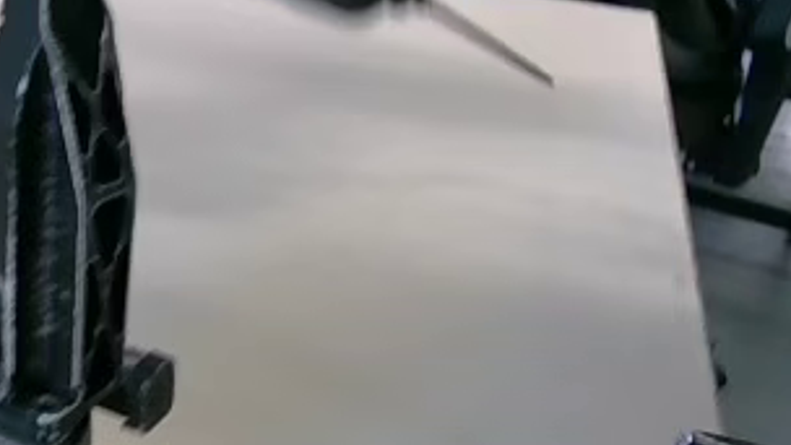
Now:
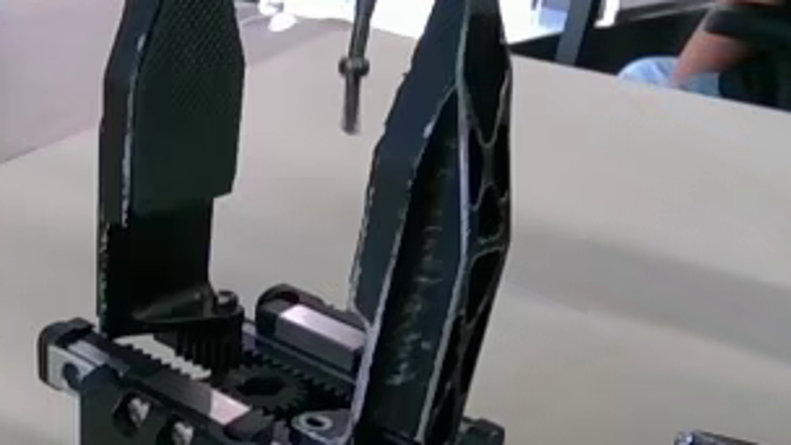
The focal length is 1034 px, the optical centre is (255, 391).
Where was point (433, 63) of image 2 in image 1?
[20, 18]
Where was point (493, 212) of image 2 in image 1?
[111, 157]
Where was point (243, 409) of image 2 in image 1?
out of view
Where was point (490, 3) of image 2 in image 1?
out of view
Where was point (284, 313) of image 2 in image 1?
out of view
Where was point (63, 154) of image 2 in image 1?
out of view
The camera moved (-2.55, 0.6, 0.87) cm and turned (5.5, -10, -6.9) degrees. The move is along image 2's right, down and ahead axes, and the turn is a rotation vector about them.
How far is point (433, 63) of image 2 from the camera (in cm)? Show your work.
In image 1: (20, 18)
Lens distortion: small
With the camera's turn undone = (20, 18) rotated by (-5.5, 10, 6.9) degrees = (246, 119)
Parallax in x = 246 − 433 = -187 px
Pixels from centre = 246 − 255 = -9 px
Depth = (focal length × move right − pixels from centre × move ahead) / parallax = (1034 × (-2.55) − (-9) × 0.87) / (-187) = (-2636.7 − (-7.83)) / (-187) = -2628.87 / (-187) = 14.1 cm
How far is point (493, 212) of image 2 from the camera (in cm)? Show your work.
In image 1: (111, 157)
Lens distortion: small
With the camera's turn undone = (111, 157) rotated by (-5.5, 10, 6.9) degrees = (316, 256)
Parallax in x = 316 − 493 = -177 px
Pixels from centre = 316 − 255 = 61 px
Depth = (focal length × move right − pixels from centre × move ahead) / parallax = (1034 × (-2.55) − 61 × 0.87) / (-177) = (-2636.7 − 53.07) / (-177) = -2689.77 / (-177) = 15.2 cm
